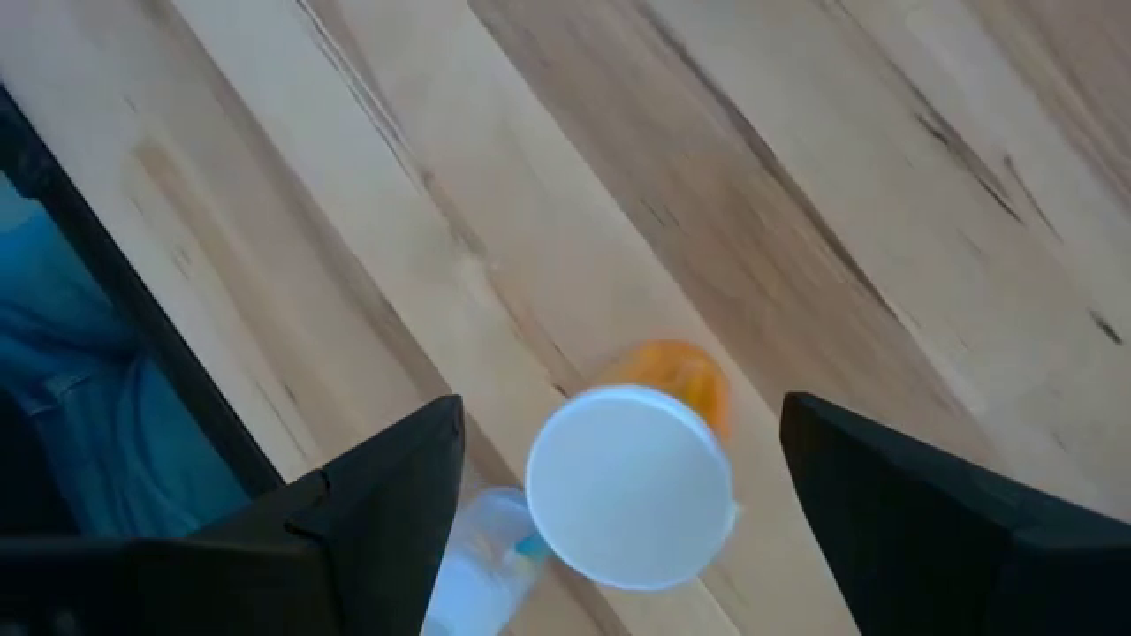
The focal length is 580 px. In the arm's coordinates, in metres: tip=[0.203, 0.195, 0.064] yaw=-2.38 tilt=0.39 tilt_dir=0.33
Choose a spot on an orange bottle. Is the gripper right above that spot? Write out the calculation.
Orange bottle: pixel (645, 463)
Spot straight below the gripper: (644, 401)
Error right in the image ≈ 0.000 m
Error up in the image ≈ -0.014 m
Image right, in the arm's axes = (cos(yaw), sin(yaw)) = (cos(-2.38), sin(-2.38)) = (-0.724, -0.690)
Image up, in the arm's axes = (-sin(yaw), cos(yaw)) = (0.690, -0.724)
Move = error right × image right + error up × image up = 0.000 × (-0.724, -0.690) + (-0.014) × (0.690, -0.724) = (-0.010, 0.010) m
New position = tip + move = (0.203, 0.195) + (-0.010, 0.010) = (0.193, 0.205) m
Distance to move = √((-0.010)² + 0.010²) = 0.014 m
Lined up (within 0.02 m)? 0.014 < 0.02, so yes
